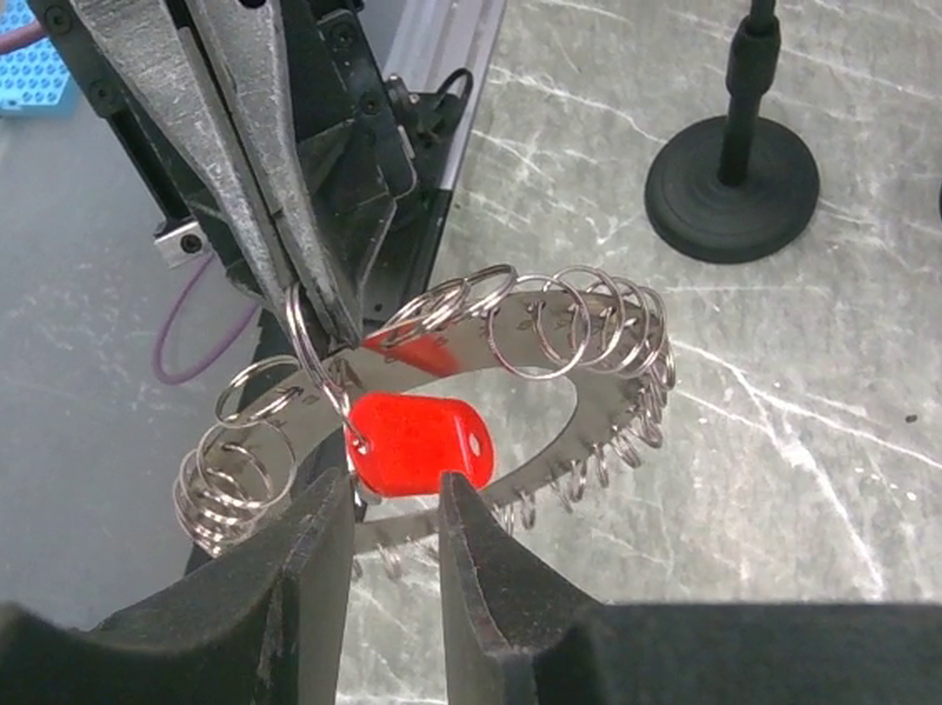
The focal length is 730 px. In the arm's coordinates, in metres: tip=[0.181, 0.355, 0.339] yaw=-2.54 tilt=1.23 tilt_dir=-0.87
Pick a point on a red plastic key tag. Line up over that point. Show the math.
Red plastic key tag: pixel (424, 432)
Going straight down, the gripper lands at: (396, 490)
Gap right in the picture ≈ 0.006 m
Gap up in the picture ≈ 0.013 m
Picture right, in the arm's axes = (cos(yaw), sin(yaw)) = (cos(-2.54), sin(-2.54)) = (-0.824, -0.566)
Picture up, in the arm's axes = (-sin(yaw), cos(yaw)) = (0.566, -0.824)
Move = gap right × picture right + gap up × picture up = 0.006 × (-0.824, -0.566) + 0.013 × (0.566, -0.824) = (0.002, -0.014) m
Goal = tip + move = (0.181, 0.355) + (0.002, -0.014) = (0.183, 0.341) m
Distance to move = √(0.002² + (-0.014)²) = 0.014 m
Lined up before moving (within 0.02 m)? 0.014 < 0.02, so yes
